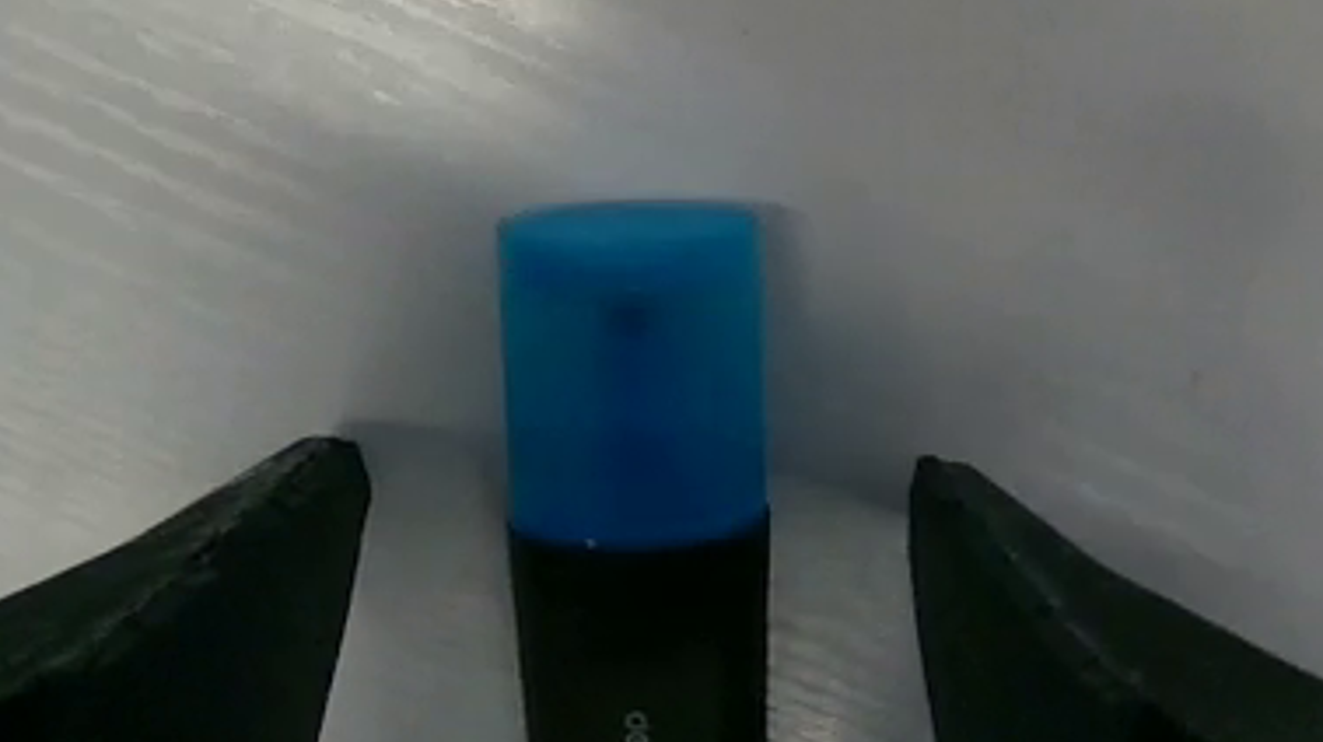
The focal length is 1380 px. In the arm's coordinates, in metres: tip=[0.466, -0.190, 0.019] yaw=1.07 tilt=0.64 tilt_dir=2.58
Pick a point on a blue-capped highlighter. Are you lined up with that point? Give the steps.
Blue-capped highlighter: at (638, 701)
Spot straight below the gripper: (626, 481)
Error right in the image ≈ 0.002 m
Error up in the image ≈ -0.020 m
Image right, in the arm's axes = (cos(yaw), sin(yaw)) = (cos(1.07), sin(1.07)) = (0.480, 0.877)
Image up, in the arm's axes = (-sin(yaw), cos(yaw)) = (-0.877, 0.480)
Move = error right × image right + error up × image up = 0.002 × (0.480, 0.877) + (-0.020) × (-0.877, 0.480) = (0.018, -0.008) m
Goal = tip + move = (0.466, -0.190) + (0.018, -0.008) = (0.484, -0.198) m
Length of the move = √(0.018² + (-0.008)²) = 0.01970 m
Lined up (within 0.02 m)? 0.01970 < 0.02, so yes
